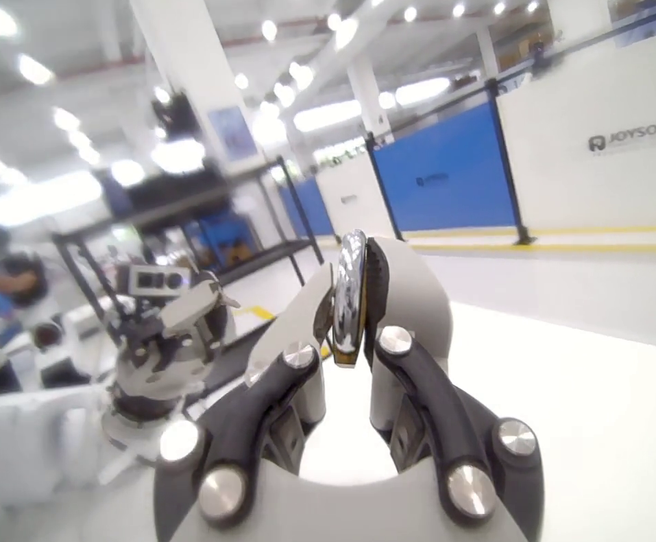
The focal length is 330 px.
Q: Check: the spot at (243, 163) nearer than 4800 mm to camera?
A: yes
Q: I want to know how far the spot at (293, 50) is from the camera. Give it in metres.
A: 5.354 m
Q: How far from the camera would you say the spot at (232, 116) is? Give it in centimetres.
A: 326.1 cm
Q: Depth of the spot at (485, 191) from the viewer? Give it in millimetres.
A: 2430 mm
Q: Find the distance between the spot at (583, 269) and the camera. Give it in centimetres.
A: 164.5 cm
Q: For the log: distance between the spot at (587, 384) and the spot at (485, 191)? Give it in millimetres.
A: 2356 mm
